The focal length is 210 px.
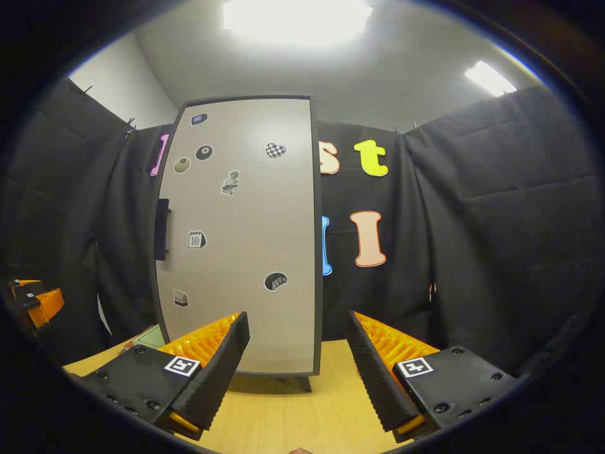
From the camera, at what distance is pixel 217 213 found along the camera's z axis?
38.6cm

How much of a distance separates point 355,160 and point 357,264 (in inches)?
25.74

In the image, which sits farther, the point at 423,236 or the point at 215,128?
the point at 423,236

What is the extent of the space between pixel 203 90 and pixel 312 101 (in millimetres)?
2218

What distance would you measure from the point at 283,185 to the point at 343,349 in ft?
2.22

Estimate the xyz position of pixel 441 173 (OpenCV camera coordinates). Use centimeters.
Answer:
(64.0, -28.2, 74.2)

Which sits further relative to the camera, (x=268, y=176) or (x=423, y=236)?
(x=423, y=236)

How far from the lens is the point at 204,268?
37.1 centimetres

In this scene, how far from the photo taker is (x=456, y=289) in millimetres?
604

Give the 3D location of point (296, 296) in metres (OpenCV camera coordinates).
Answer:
(-0.011, 0.154, 0.377)

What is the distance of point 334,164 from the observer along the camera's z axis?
1.05 metres

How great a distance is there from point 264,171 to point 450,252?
2.551 feet

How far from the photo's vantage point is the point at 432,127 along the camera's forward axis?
0.80 m

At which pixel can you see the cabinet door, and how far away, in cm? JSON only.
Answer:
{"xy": [248, 251], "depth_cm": 38.2}

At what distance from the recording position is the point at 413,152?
908 mm

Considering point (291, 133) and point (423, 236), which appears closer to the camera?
point (291, 133)

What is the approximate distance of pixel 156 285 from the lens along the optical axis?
0.35 metres

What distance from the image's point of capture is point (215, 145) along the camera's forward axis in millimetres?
402
